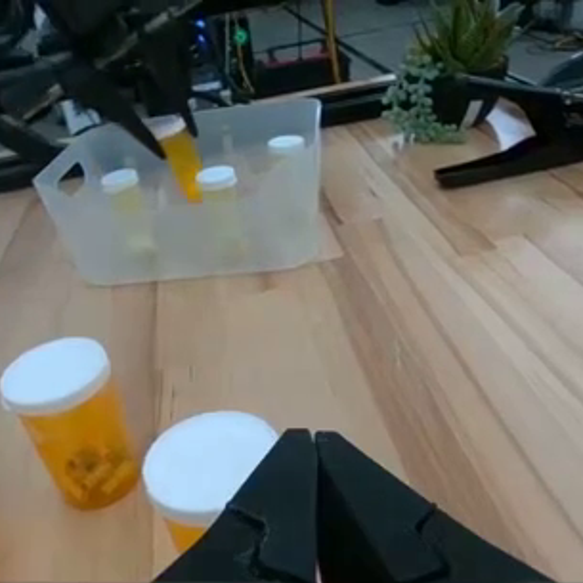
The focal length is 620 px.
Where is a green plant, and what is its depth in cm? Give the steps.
Pixel: (465, 37)
Edge pixels: (417, 37), (513, 37)
Span in the image = 513 - 417 = 96 px
Real span ≈ 8.7 cm
Depth = focal length * real span / span in the image = 620 * 8.7 / 96 = 56.2 cm
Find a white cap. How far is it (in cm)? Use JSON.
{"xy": [201, 459], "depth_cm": 19.8}
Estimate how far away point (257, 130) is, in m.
0.50
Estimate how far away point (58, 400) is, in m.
0.24
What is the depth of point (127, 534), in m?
0.27
